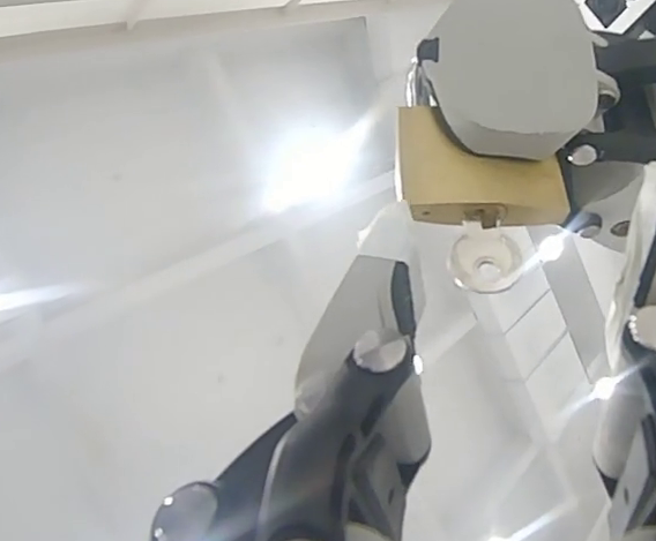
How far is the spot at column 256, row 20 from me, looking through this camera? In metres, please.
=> 3.281 m, roughly.
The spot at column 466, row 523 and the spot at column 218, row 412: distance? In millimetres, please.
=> About 2008 mm.
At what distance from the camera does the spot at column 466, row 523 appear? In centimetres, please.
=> It's about 398.9 cm away.
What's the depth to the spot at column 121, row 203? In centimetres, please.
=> Around 310.9 cm.
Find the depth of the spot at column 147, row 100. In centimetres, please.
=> I'd estimate 321.2 cm.
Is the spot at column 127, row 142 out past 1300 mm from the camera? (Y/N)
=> Y.
